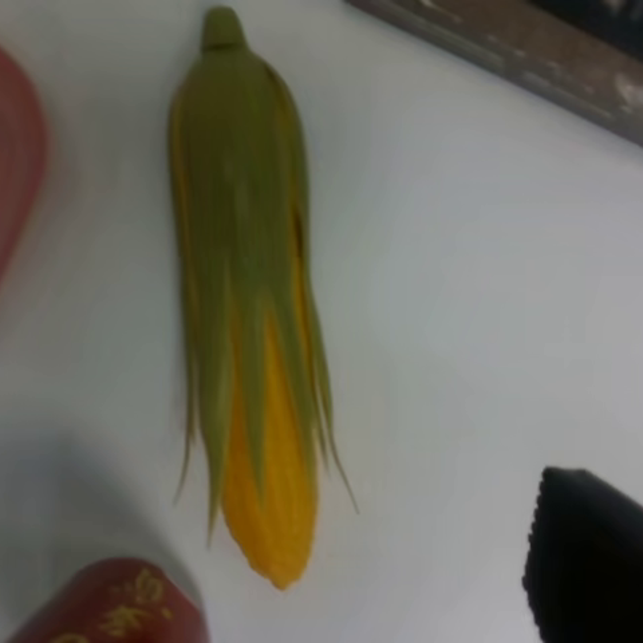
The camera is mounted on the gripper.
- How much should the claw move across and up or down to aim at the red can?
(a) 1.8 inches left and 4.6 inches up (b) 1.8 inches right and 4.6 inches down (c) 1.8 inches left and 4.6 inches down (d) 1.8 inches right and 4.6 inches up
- c
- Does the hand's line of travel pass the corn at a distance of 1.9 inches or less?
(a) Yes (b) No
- a
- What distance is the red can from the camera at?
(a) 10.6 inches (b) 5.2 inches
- a
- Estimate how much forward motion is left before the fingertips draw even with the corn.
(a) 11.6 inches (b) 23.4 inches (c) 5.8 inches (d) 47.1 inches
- c
